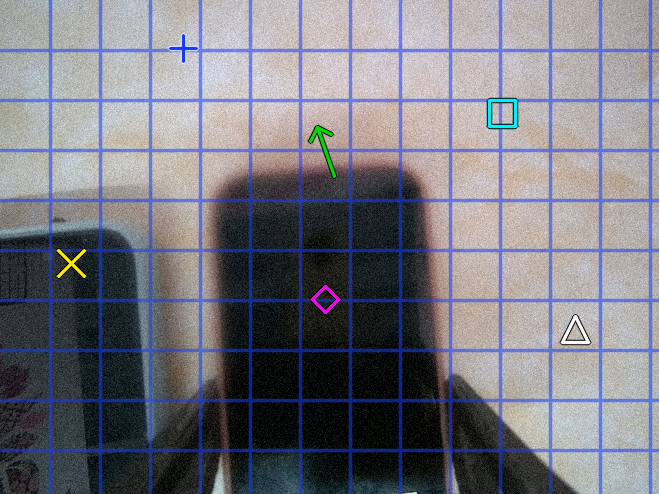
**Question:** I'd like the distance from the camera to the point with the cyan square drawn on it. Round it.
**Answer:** It's 11 cm away.

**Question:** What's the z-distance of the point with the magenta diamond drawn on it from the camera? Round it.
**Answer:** About 9 cm.

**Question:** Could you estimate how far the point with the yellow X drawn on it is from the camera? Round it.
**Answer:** The point with the yellow X drawn on it sits about 9 cm away.

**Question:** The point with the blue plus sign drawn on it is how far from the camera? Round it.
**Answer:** The depth is 10 cm.

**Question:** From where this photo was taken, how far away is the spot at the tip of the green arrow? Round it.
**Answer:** The depth is 10 cm.

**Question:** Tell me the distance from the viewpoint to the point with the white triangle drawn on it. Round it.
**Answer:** It's roughly 11 cm from the lens.

